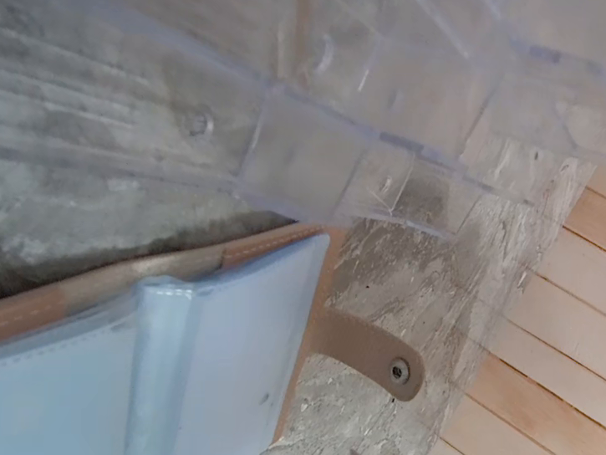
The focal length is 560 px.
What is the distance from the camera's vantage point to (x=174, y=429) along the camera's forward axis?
163 millimetres

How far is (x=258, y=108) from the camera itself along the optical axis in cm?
15.1

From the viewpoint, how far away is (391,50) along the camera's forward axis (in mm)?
184

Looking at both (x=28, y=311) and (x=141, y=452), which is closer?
(x=28, y=311)

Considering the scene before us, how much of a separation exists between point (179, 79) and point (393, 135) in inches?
3.94

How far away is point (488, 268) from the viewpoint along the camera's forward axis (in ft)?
1.423

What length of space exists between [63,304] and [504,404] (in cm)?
69.6

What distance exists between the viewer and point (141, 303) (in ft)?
0.462

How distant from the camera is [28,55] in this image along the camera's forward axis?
0.105 metres

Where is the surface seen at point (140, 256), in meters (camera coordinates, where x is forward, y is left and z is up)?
(0.144, 0.037, -0.008)

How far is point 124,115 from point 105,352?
0.047 meters

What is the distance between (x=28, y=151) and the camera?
0.366 feet

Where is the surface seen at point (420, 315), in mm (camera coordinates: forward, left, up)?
(341, -74, -52)

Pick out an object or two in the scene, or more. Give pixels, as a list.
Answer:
- clear acrylic slotted rack [398, 36]

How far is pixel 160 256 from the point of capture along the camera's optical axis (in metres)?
0.147

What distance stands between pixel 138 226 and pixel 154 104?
0.027 metres

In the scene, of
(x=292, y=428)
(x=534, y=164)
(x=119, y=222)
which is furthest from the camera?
(x=534, y=164)

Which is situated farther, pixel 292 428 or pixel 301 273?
pixel 292 428
